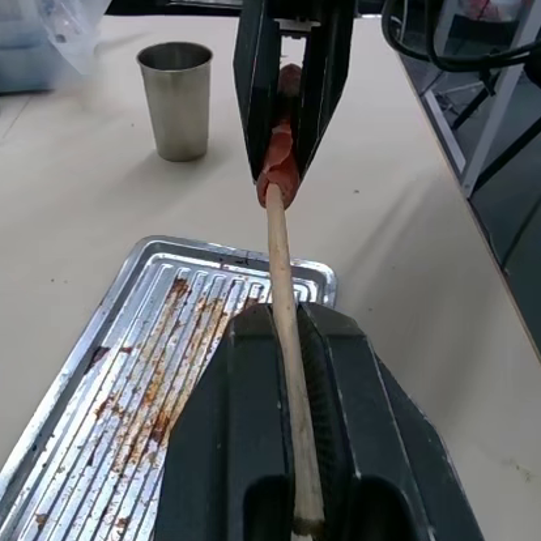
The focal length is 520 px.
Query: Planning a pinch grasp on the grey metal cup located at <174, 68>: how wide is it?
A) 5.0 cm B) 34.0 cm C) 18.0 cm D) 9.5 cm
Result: A)
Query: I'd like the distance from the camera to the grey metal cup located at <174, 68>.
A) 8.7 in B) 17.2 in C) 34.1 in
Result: B)
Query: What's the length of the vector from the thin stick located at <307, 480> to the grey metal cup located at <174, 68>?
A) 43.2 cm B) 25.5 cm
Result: A)
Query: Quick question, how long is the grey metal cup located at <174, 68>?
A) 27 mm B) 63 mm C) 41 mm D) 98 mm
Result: D)
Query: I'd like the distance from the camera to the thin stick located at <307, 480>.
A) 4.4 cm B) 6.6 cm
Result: B)
